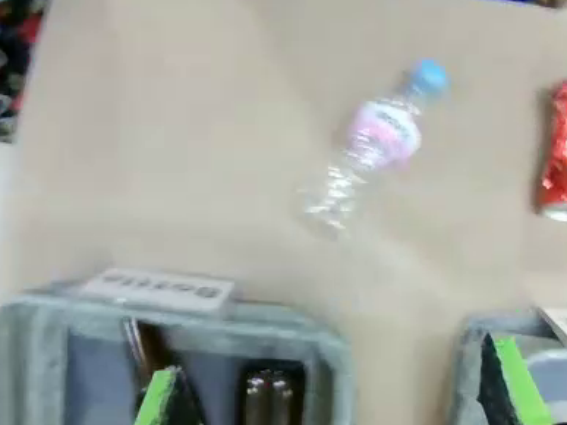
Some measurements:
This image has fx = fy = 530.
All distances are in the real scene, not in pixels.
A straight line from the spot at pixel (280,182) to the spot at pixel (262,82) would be 9.4 cm long.
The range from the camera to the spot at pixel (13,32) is 59.8 cm.
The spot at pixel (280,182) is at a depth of 45.5 cm.
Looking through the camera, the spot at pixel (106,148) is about 46.9 cm away.
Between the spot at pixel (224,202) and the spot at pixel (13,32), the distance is 39.8 cm.
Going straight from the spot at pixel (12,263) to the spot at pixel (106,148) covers 14.1 cm.
